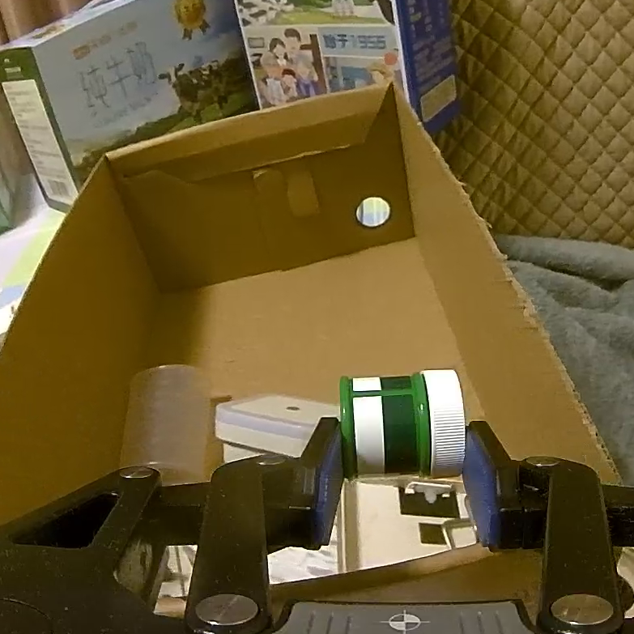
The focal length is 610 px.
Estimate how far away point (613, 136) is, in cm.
72.2
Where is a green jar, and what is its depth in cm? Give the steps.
Pixel: (400, 421)
Opposite edges: (399, 376), (407, 479)
Size in the image = sqrt((407 - 399)^2 + (479 - 376)^2) = 103 px
True size: about 2.6 cm
Depth = focal length * true size / size in the image = 610 * 2.6 / 103 = 15.4 cm
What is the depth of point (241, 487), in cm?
9.1
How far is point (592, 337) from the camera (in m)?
0.67
